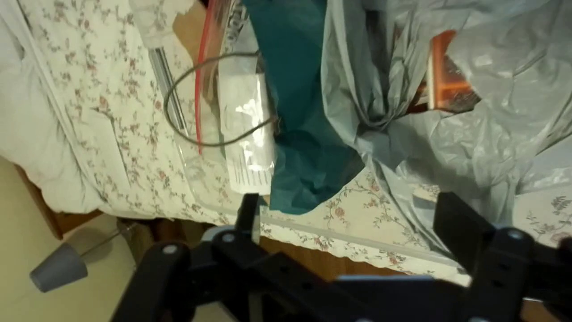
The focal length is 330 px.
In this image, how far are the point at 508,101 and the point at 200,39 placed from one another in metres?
0.336

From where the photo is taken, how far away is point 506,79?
279 millimetres

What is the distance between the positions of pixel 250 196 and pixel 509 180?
0.905 ft

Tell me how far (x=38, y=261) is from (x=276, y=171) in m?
1.837

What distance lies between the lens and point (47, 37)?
112.3 centimetres

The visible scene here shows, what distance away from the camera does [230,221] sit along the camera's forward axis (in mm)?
957

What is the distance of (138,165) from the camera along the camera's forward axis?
3.708 feet

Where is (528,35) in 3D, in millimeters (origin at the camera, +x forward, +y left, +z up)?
(265, -194, 103)

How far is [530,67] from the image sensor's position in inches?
10.62

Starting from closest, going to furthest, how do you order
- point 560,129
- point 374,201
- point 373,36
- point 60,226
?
point 560,129 < point 373,36 < point 374,201 < point 60,226

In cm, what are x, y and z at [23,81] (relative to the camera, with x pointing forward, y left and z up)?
(123.8, 99.9, 31.1)

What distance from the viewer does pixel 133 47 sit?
87.7 cm

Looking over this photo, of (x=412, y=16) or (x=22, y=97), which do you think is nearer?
(x=412, y=16)

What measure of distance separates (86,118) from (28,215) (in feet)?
2.659

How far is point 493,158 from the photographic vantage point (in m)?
0.310

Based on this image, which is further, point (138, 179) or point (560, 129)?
point (138, 179)

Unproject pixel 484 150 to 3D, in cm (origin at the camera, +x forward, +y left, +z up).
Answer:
(31.2, -18.7, 1.2)

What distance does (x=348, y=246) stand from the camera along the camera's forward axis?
72.7cm

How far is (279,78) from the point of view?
1.049 ft

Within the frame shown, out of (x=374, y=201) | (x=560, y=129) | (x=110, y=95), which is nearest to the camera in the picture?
(x=560, y=129)

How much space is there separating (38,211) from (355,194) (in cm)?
171.8

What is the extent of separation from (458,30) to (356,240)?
19.97 inches
